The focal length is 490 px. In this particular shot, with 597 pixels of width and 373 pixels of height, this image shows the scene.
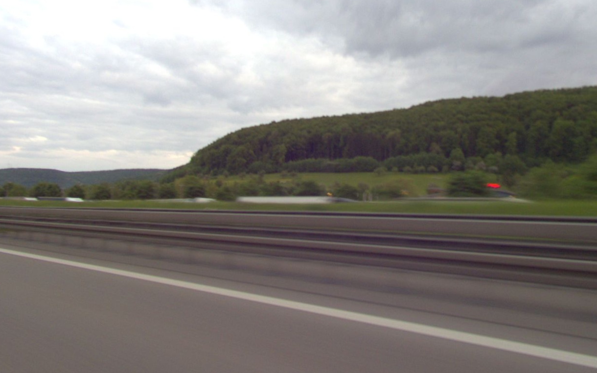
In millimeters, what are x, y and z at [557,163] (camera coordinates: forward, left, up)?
(70562, -37545, 3253)

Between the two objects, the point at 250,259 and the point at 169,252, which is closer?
the point at 250,259

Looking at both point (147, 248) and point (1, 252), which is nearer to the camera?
point (147, 248)

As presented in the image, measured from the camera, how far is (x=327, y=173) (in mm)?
46556

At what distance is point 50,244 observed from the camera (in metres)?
15.5

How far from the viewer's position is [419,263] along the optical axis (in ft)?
22.3

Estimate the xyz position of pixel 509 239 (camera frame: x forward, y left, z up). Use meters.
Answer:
(8.25, -3.57, -0.88)

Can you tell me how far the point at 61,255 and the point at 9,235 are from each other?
297 inches

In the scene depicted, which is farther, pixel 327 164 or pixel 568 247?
pixel 327 164

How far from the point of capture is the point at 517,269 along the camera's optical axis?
5940 millimetres

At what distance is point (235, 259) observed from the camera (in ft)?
36.9

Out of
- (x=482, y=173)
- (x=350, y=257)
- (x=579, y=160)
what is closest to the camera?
(x=350, y=257)

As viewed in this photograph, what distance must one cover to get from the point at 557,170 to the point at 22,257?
72.7 metres

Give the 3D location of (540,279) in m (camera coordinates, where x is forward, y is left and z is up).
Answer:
(5.74, -2.86, -1.06)

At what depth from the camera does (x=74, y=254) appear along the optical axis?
1277 centimetres

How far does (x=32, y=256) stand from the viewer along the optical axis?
1235cm

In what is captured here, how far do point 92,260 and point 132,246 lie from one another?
2.90 meters

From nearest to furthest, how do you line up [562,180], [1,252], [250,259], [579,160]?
1. [250,259]
2. [1,252]
3. [579,160]
4. [562,180]

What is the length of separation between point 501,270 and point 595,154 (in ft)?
175

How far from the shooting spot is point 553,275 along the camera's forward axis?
5.67m

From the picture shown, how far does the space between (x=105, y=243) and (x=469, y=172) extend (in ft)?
228

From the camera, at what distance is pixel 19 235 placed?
58.2ft

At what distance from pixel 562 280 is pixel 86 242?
1436 cm
